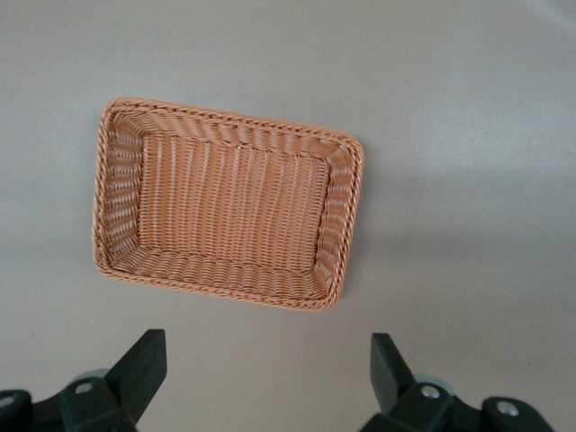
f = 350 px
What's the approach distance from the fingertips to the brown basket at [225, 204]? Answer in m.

0.363 metres.

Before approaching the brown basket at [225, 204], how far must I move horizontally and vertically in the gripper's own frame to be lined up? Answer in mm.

88 millimetres left, 53 millimetres up.

